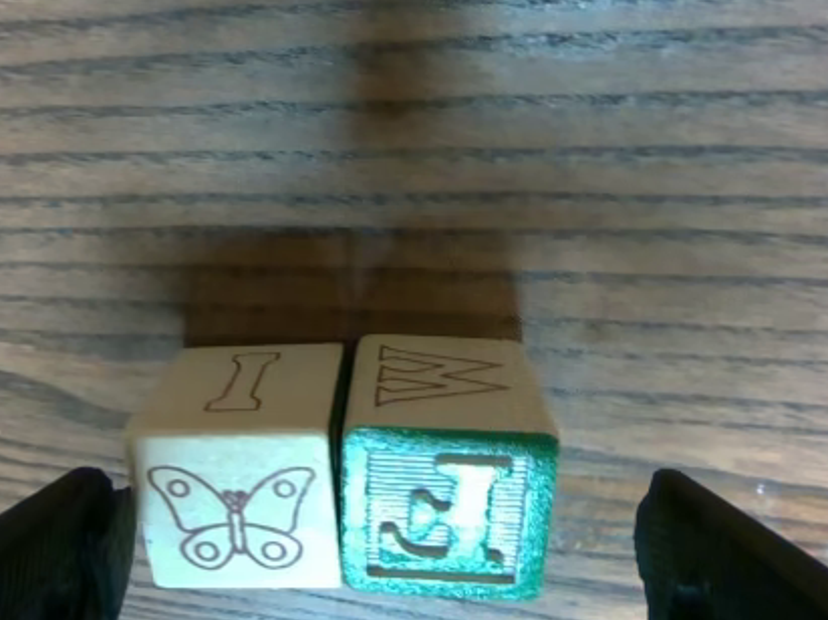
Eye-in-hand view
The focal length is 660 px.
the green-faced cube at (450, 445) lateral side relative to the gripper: right
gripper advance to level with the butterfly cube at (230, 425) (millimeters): 5
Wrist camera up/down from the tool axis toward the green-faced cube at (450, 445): up
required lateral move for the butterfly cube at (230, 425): left
